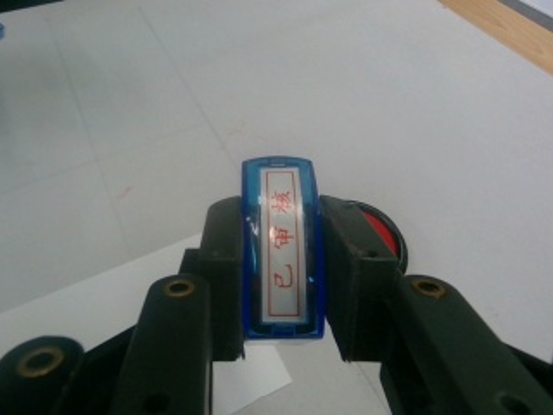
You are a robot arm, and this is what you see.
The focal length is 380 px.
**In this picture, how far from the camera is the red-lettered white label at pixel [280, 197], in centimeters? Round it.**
It's 9 centimeters away.

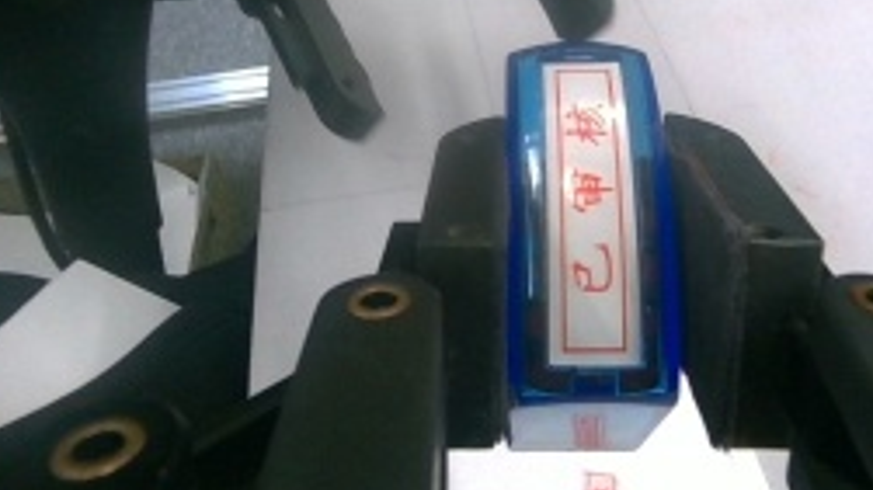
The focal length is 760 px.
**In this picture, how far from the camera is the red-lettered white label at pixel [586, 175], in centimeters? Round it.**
It's 9 centimeters away.

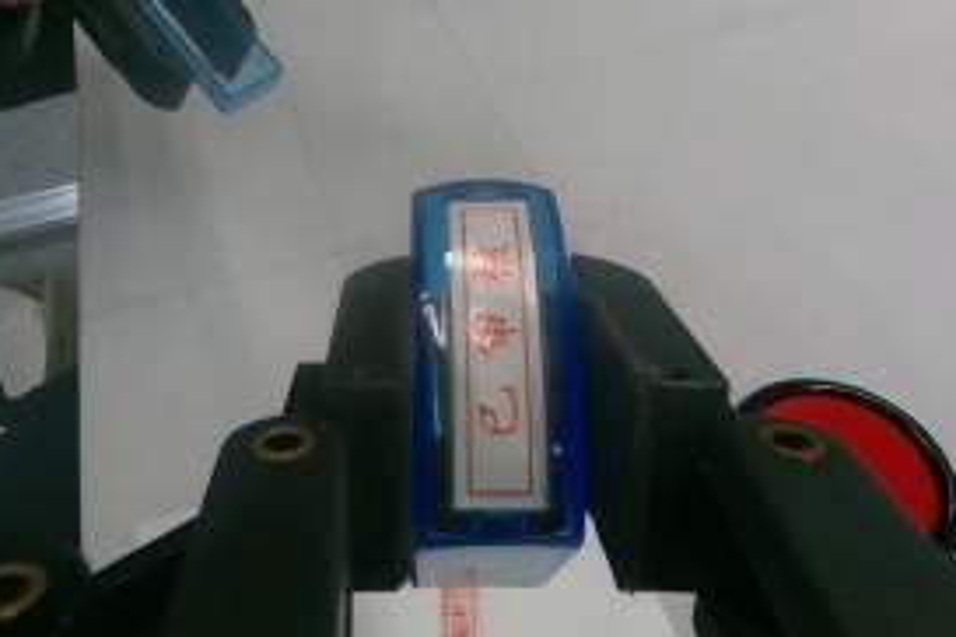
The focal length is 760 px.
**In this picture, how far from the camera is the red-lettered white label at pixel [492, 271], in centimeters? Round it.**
It's 9 centimeters away.

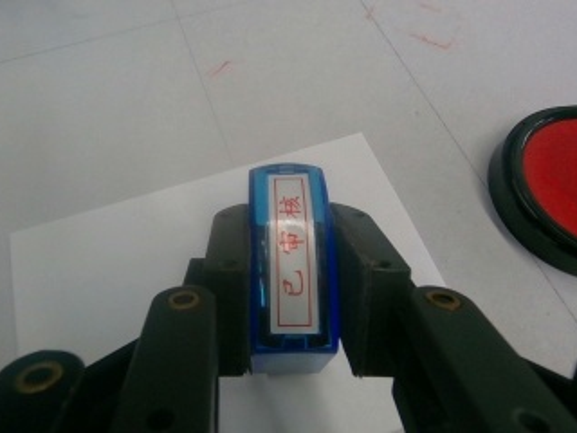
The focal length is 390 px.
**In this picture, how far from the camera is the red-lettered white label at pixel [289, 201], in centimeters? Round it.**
It's 9 centimeters away.

